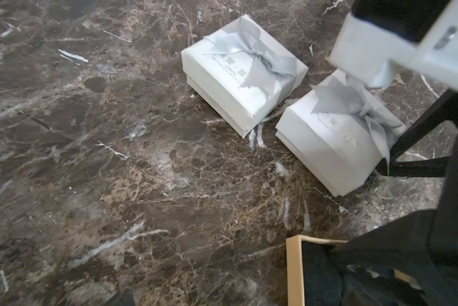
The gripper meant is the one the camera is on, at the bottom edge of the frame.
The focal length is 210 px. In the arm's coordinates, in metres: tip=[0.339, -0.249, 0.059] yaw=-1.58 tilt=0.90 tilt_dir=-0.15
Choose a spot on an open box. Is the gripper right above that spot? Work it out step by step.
Open box: at (295, 280)
Where the gripper would land: (225, 293)
Error right in the picture ≈ 0.042 m
Error up in the picture ≈ 0.007 m
Picture right, in the arm's axes = (cos(yaw), sin(yaw)) = (cos(-1.58), sin(-1.58)) = (-0.009, -1.000)
Picture up, in the arm's axes = (-sin(yaw), cos(yaw)) = (1.000, -0.009)
Move = error right * picture right + error up * picture up = 0.042 * (-0.009, -1.000) + 0.007 * (1.000, -0.009) = (0.007, -0.042) m
Goal = tip + move = (0.339, -0.249) + (0.007, -0.042) = (0.346, -0.291) m
Distance to move = sqrt(0.007^2 + (-0.042)^2) = 0.043 m
Lined up (within 0.02 m)? 0.043 >= 0.02, so no
